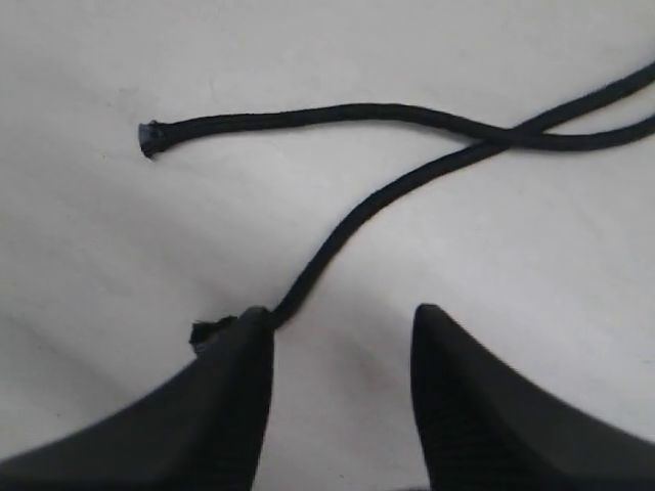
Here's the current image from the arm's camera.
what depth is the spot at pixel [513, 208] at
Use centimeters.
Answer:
19.6 centimeters
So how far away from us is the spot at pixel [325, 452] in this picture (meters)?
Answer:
0.190 meters
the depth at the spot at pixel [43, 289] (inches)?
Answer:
7.9 inches
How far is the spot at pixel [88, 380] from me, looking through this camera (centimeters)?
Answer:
19.8 centimeters
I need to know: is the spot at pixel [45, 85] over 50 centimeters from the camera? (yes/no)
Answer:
no
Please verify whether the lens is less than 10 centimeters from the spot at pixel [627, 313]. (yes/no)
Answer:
no
